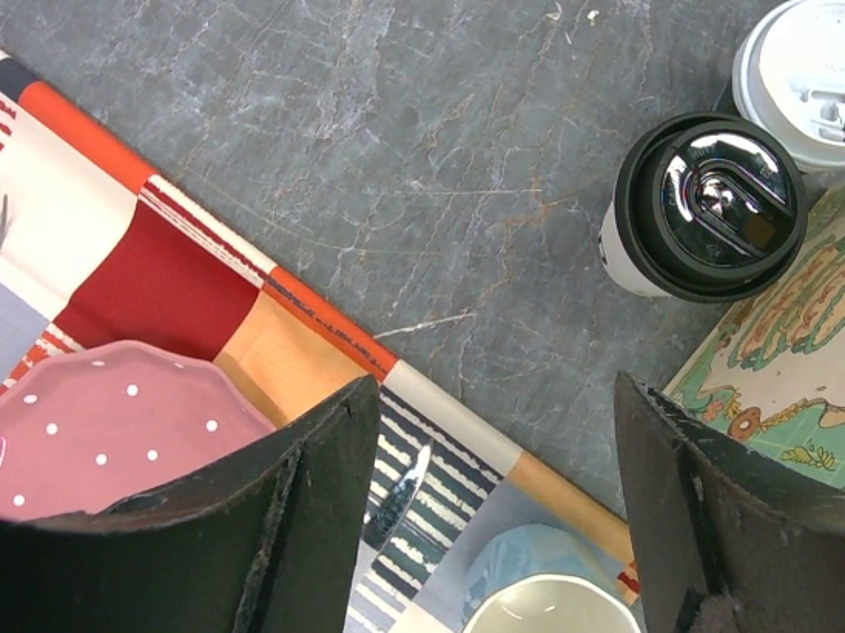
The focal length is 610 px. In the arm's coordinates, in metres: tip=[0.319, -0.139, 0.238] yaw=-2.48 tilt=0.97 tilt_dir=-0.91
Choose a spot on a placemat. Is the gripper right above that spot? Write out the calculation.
Placemat: pixel (111, 256)
Going straight down, the gripper lands at: (499, 374)
Offset right in the image ≈ -0.238 m
Offset up in the image ≈ 0.074 m
Image right, in the arm's axes = (cos(yaw), sin(yaw)) = (cos(-2.48), sin(-2.48)) = (-0.789, -0.614)
Image up, in the arm's axes = (-sin(yaw), cos(yaw)) = (0.614, -0.789)
Move = offset right · image right + offset up · image up = -0.238 · (-0.789, -0.614) + 0.074 · (0.614, -0.789) = (0.233, 0.088) m
New position = tip + move = (0.319, -0.139) + (0.233, 0.088) = (0.552, -0.051) m
Length of the move = √(0.233² + 0.088²) = 0.249 m
Lined up (within 0.02 m)? 0.249 ≥ 0.02, so no
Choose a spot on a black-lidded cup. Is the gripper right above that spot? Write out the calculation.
Black-lidded cup: pixel (706, 216)
Going straight down, the gripper lands at: (499, 374)
Offset right in the image ≈ 0.091 m
Offset up in the image ≈ 0.070 m
Image right, in the arm's axes = (cos(yaw), sin(yaw)) = (cos(-2.48), sin(-2.48)) = (-0.789, -0.614)
Image up, in the arm's axes = (-sin(yaw), cos(yaw)) = (0.614, -0.789)
Move = offset right · image right + offset up · image up = 0.091 · (-0.789, -0.614) + 0.070 · (0.614, -0.789) = (-0.029, -0.111) m
New position = tip + move = (0.319, -0.139) + (-0.029, -0.111) = (0.290, -0.250) m
Length of the move = √((-0.029)² + (-0.111)²) = 0.115 m
Lined up (within 0.02 m)? 0.115 ≥ 0.02, so no
